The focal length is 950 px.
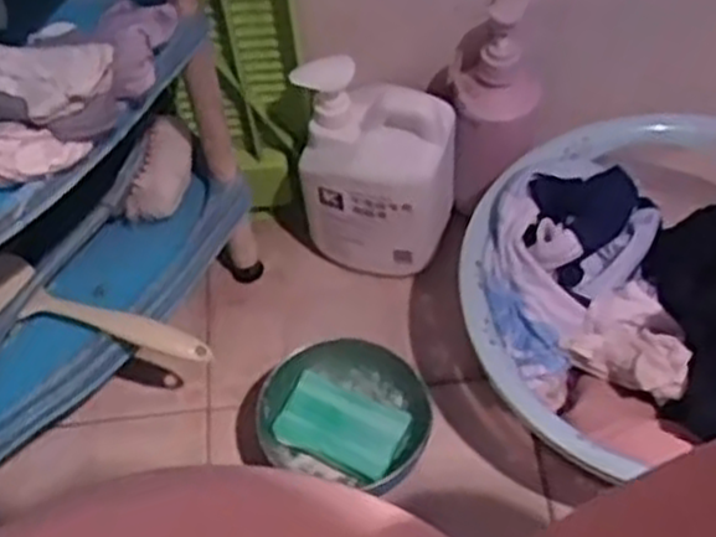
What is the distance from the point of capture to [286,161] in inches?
38.80

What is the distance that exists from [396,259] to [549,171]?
7.14 inches

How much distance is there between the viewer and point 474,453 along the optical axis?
2.861ft

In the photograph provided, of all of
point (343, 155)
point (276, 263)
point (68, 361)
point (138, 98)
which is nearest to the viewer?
point (138, 98)

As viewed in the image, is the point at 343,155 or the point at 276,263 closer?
the point at 343,155

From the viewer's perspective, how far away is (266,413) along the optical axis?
33.62 inches

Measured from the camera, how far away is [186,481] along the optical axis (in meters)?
0.69

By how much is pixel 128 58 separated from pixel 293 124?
0.30 m

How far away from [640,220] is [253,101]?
0.38 meters

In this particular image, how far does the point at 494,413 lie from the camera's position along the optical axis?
0.89 metres

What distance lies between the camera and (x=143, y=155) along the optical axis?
852 mm

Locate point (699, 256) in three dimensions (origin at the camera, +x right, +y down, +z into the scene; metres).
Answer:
(0.297, -0.011, 0.833)

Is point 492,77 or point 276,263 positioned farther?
point 276,263

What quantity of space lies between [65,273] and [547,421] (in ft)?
1.40

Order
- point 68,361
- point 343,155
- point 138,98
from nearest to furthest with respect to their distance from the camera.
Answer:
1. point 138,98
2. point 68,361
3. point 343,155

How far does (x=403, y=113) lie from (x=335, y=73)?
0.07m

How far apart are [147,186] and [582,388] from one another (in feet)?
1.38

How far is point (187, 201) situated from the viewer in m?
0.86

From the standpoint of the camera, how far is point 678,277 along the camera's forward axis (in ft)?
2.75

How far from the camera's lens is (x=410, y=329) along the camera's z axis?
37.51 inches

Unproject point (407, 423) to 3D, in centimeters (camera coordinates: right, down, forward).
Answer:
(4.4, 13.7, 84.0)

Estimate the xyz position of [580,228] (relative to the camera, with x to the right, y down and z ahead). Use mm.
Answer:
(199, -36, 858)

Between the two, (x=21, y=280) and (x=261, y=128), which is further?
(x=261, y=128)
